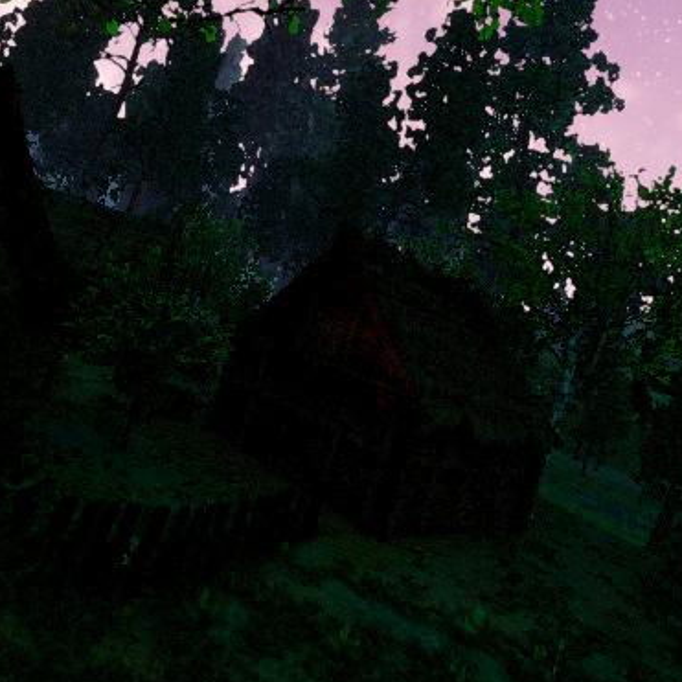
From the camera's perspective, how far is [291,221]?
6799cm

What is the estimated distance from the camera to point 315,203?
76147 mm

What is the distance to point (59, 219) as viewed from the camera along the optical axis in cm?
3265

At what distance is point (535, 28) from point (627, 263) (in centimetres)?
5543

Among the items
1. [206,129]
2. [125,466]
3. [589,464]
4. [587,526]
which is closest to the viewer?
[125,466]

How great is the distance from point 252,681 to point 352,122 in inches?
2714

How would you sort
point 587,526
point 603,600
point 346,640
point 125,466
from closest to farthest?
1. point 346,640
2. point 125,466
3. point 603,600
4. point 587,526

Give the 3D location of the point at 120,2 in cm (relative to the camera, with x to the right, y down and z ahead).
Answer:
(-2403, -3682, 5833)

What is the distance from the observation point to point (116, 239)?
1298 inches

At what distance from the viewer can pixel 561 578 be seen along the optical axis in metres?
18.0

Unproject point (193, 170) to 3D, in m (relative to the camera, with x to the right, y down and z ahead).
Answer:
(-17.36, -20.17, 65.70)

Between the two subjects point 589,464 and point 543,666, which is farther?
point 589,464

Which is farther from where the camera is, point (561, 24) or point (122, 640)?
point (561, 24)

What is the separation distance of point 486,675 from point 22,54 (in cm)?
8102

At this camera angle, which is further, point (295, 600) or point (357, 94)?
point (357, 94)

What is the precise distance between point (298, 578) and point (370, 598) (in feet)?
4.73

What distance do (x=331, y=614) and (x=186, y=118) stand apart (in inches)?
2519

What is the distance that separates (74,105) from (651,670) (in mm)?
79016

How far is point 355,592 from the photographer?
11933 mm

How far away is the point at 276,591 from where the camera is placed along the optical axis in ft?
34.1

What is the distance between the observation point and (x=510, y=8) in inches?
282

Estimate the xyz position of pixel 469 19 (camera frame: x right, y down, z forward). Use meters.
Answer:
(13.97, -35.58, 62.66)

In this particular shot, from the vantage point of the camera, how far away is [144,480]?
14.0 metres
